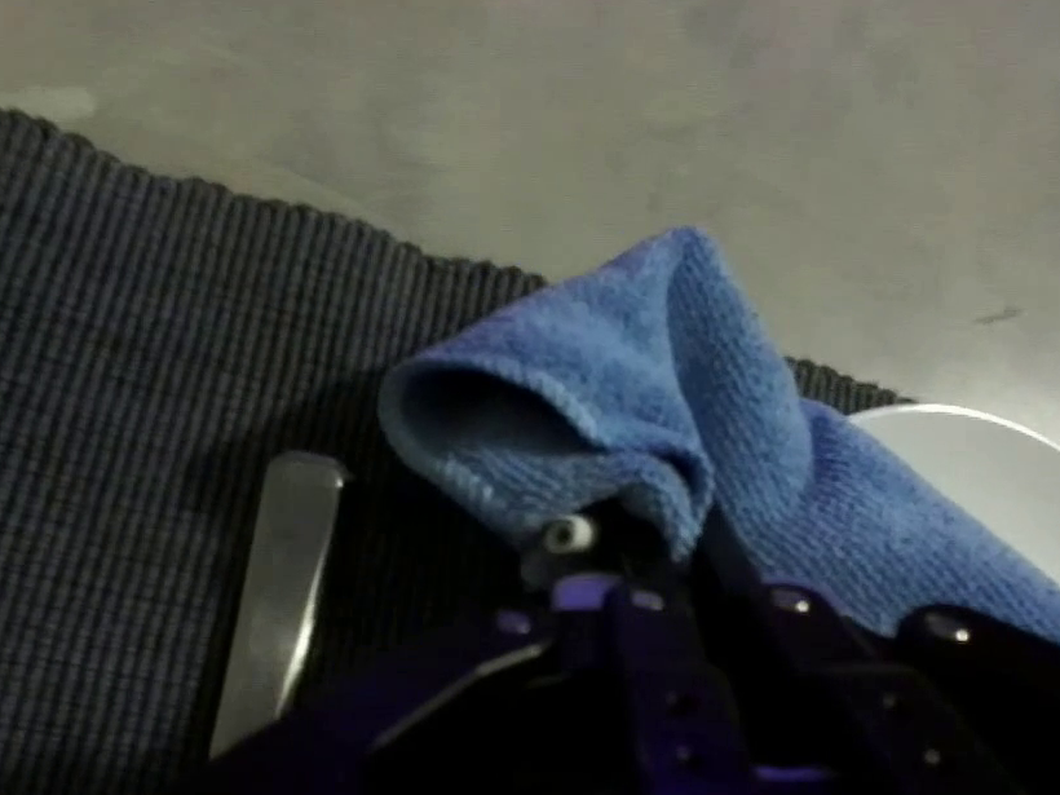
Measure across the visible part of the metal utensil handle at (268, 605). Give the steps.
Real size ≈ 1.4 cm
Opposite edges: (239, 599), (316, 616)
Apparent size = √((316 - 239)² + (616 - 599)²) = 79 px
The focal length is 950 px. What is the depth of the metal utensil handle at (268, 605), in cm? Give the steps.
Depth = focal length × real size / apparent size = 950 × 1.4 / 79 = 16.8 cm
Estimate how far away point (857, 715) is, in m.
0.10
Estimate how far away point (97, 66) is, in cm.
19.4
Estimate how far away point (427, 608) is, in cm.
17.7
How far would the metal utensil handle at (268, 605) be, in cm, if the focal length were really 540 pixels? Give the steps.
Depth = focal length × real size / apparent size = 540 × 1.4 / 79 = 9.6 cm
